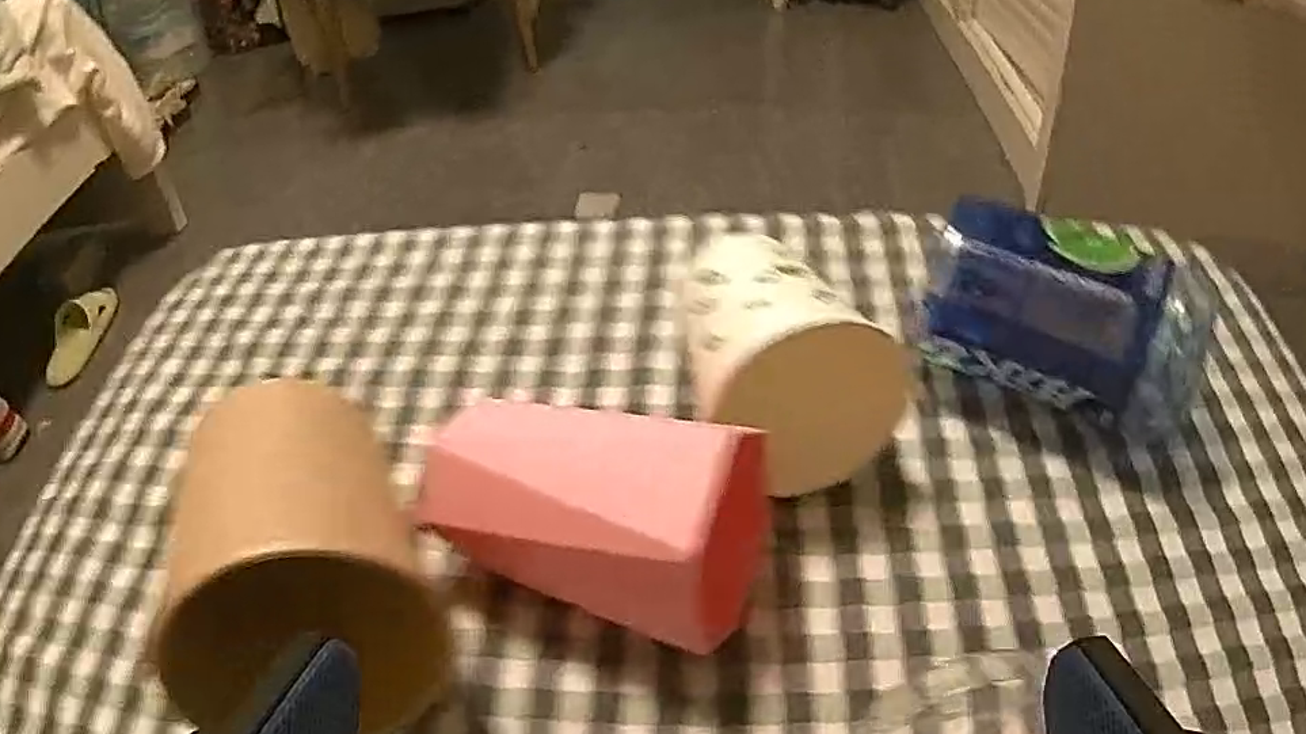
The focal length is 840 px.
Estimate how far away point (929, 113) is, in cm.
164.5
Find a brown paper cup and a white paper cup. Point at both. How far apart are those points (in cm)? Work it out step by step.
Brown paper cup: at (290, 531), depth ≈ 18.2 cm
White paper cup: at (787, 360), depth ≈ 25.2 cm
Difference in the image plane ≈ 13.2 cm
Depth difference = 25.2 − 18.2 = 7.0 cm
Straight-line distance = √(difference in the image plane² + depth difference²) = √(13.2² + 7.0²) = 14.9 cm
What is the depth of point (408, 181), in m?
1.529
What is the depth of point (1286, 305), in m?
1.153
